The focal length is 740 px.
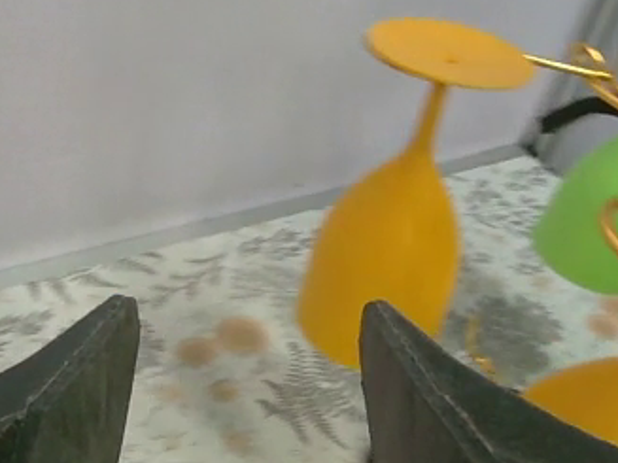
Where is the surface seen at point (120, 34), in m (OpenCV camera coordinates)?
(-0.134, -0.140, 0.512)

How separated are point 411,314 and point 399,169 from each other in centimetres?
7.4

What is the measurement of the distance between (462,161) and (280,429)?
45.6 centimetres

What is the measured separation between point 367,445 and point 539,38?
521 millimetres

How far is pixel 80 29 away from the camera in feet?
1.61

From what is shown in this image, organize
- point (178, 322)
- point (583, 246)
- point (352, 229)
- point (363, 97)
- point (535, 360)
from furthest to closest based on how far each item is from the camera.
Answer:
point (363, 97)
point (535, 360)
point (178, 322)
point (583, 246)
point (352, 229)

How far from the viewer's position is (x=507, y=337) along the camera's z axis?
632 millimetres

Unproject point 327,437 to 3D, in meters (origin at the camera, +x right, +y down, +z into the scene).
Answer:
(0.012, 0.142, 0.512)

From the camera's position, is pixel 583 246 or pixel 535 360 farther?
pixel 535 360

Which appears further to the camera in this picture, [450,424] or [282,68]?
[282,68]

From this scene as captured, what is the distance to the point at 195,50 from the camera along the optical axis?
559 mm

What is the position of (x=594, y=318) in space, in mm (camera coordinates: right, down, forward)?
(255, 78, 677)

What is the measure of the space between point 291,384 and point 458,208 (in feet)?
1.02

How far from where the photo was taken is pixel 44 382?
0.315ft

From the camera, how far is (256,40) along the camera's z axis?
59.0 centimetres

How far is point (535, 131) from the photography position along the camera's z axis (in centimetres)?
93.2

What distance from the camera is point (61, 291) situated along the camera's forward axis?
0.56 meters

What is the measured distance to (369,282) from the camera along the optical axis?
14.60 inches

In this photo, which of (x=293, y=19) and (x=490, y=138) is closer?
(x=293, y=19)

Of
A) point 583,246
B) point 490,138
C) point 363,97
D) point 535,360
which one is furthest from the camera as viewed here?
point 490,138

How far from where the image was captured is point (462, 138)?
863 mm

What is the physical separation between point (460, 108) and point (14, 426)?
782 mm

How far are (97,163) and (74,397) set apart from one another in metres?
0.50
